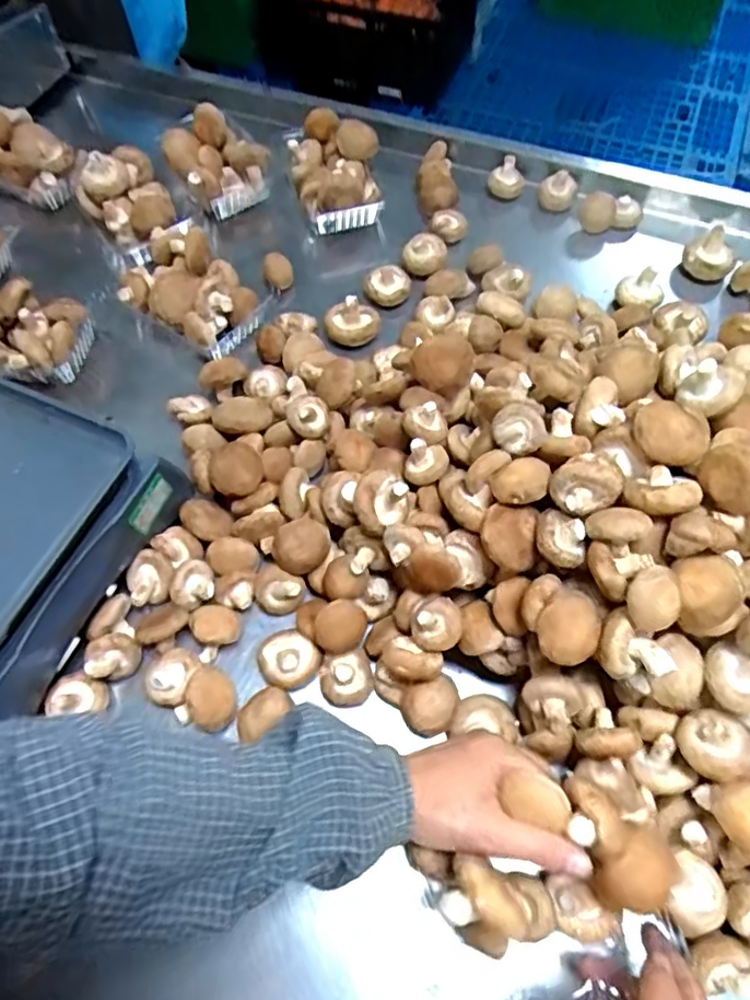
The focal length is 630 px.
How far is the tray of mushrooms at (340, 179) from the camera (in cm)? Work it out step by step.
Endpoints: (325, 107), (325, 236)
Real size: about 16.8 cm
Size in the image = 236 - 107 = 129 px
Distance from the camera = focal length * real size / size in the image = 630 * 16.8 / 129 = 82.0 cm
